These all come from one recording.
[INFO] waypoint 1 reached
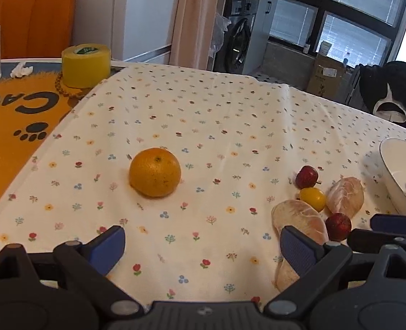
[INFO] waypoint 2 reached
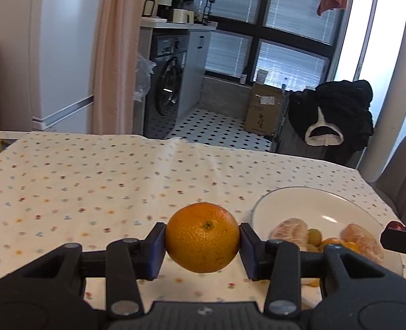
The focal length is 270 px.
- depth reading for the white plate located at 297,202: 35.0 cm
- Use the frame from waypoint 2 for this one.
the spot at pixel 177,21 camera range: 175.3 cm
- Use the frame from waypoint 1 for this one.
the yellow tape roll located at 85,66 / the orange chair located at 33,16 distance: 70.7 cm
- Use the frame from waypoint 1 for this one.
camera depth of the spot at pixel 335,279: 7.3 cm
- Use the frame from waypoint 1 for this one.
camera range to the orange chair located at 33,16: 72.6 cm
